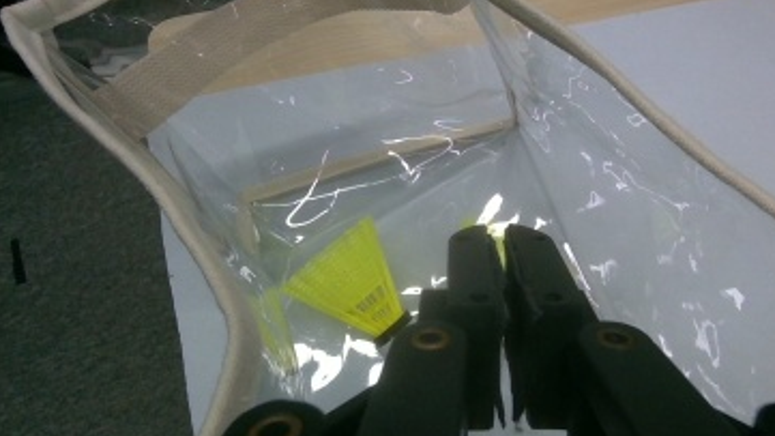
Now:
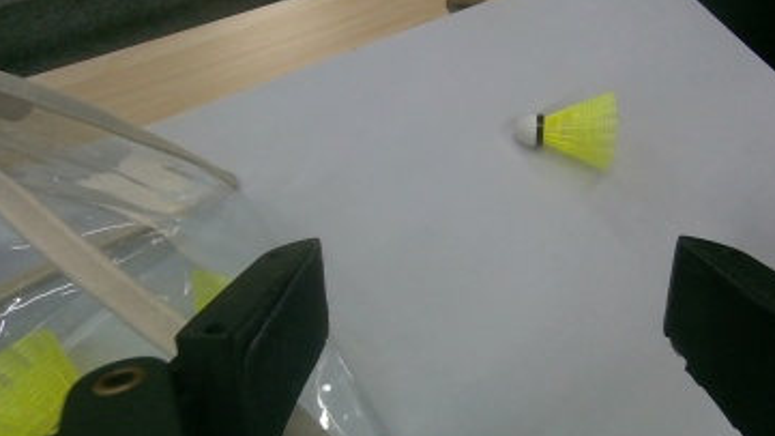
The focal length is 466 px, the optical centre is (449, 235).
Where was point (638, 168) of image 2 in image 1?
out of view
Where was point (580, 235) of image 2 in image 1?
out of view
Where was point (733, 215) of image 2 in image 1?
out of view
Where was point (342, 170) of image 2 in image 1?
[618, 131]
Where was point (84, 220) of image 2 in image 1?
[390, 124]
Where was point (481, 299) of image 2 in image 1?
[745, 294]
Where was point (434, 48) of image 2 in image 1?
[719, 27]
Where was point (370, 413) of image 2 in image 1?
hidden
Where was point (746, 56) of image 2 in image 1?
out of view
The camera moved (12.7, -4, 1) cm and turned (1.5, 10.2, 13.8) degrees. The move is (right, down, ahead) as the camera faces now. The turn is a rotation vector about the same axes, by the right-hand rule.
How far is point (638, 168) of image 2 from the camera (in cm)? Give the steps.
In image 1: out of view, so can't triangulate
Depth by eye ≈ 42.1 cm
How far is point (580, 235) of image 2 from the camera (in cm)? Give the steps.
In image 1: out of view, so can't triangulate
Depth by eye ≈ 38.1 cm
